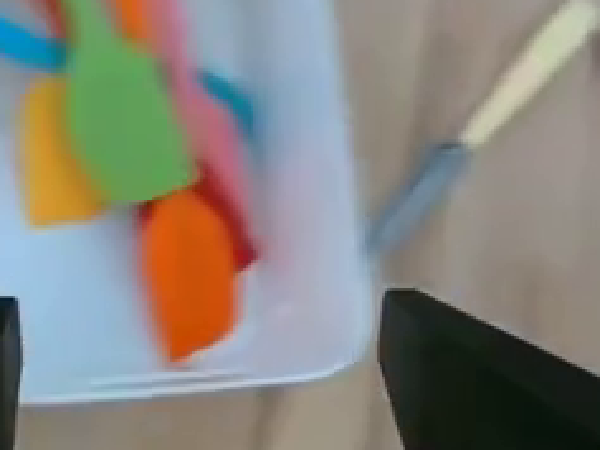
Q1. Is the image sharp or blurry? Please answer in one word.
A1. Blurry

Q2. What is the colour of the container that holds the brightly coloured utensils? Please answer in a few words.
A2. White

Q3. Find the distance between the surface at x=82, y=279 and the green spatula @ x=117, y=117. Answer in a sentence.
A3. I get 0.072 m.

Q4. Give the depth of the surface at x=150, y=372 relative to the camera. Tell me briefly.
A4. Estimated at 0.329 m.

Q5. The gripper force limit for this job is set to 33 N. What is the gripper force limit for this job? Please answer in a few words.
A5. 33 N

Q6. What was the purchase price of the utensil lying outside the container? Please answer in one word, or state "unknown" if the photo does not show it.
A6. Unknown

Q7. Could you figure out which of the surface at x=34, y=46 and the orange spatula @ x=173, y=261 is farther away? Answer in a sentence.
A7. I think the orange spatula @ x=173, y=261.

Q8. At what distance from the camera does the surface at x=82, y=279 appear? Tell me briefly.
A8. Roughly 0.324 m.

